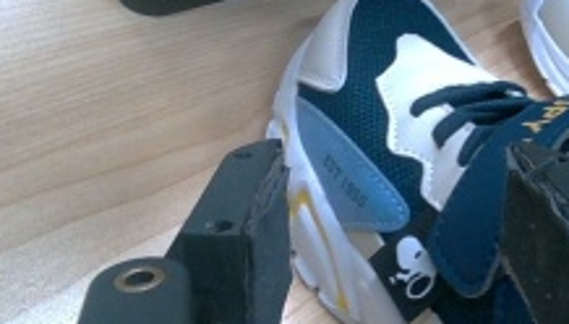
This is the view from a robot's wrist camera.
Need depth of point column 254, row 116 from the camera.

About 22.4 centimeters from the camera.

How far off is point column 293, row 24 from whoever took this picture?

I'd estimate 26.0 centimeters.

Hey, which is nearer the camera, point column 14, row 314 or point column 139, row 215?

Looks like point column 14, row 314.

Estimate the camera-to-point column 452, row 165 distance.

That's 14.8 centimeters.

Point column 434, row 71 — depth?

That's 18.8 centimeters.

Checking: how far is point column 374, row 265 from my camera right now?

The camera is 15.0 centimeters from point column 374, row 265.

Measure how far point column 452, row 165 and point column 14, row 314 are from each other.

Just about 12.6 centimeters.

